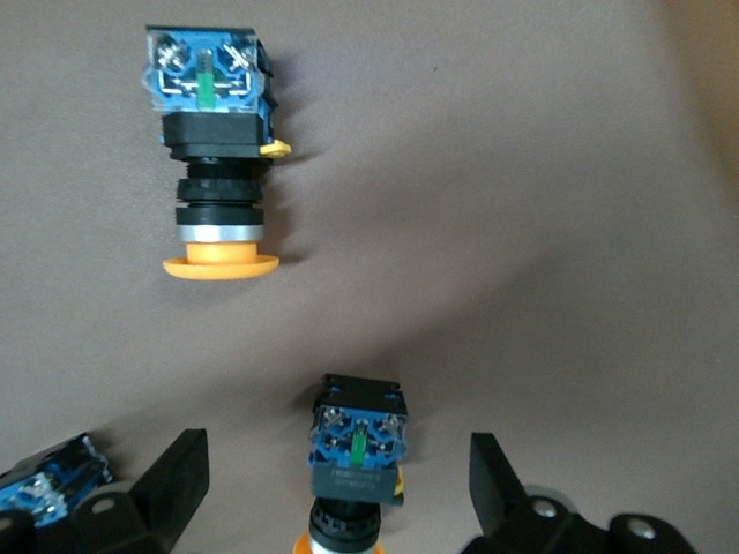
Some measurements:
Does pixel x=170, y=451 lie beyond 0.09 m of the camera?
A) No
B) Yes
B) Yes
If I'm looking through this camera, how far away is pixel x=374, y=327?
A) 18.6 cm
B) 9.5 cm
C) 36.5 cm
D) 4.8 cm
A) 18.6 cm
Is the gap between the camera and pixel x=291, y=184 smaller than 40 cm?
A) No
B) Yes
B) Yes
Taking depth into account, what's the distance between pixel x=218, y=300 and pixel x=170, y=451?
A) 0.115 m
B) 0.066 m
B) 0.066 m
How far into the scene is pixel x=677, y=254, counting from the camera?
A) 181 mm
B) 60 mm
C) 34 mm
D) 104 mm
A) 181 mm
